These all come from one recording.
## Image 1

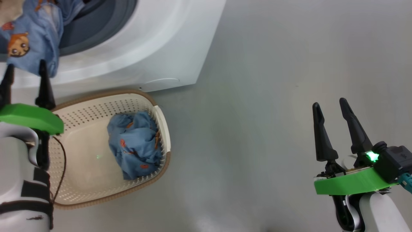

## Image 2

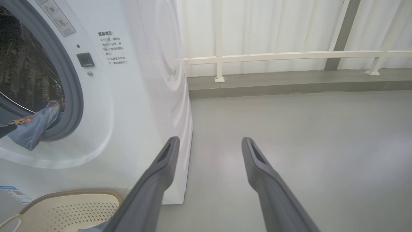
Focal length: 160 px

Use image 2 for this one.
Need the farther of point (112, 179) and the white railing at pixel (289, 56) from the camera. The white railing at pixel (289, 56)
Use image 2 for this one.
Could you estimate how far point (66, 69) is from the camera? 264 millimeters
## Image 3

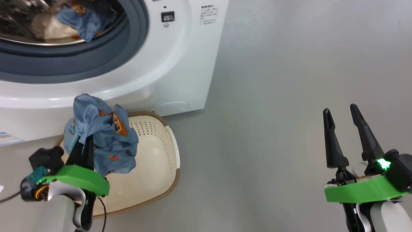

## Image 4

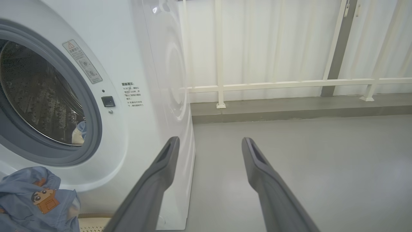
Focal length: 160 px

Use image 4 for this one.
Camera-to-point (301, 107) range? 1167 millimeters
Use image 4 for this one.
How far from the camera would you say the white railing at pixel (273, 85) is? 1174 millimeters
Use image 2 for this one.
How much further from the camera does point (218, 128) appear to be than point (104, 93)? 552 millimeters
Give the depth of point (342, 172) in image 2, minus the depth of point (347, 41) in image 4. -470 millimeters
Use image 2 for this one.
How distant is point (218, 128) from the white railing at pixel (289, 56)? 759 millimeters
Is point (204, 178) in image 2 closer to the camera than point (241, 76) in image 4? Yes
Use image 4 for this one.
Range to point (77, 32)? 242 millimeters
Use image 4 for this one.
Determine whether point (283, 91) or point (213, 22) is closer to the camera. Point (213, 22)
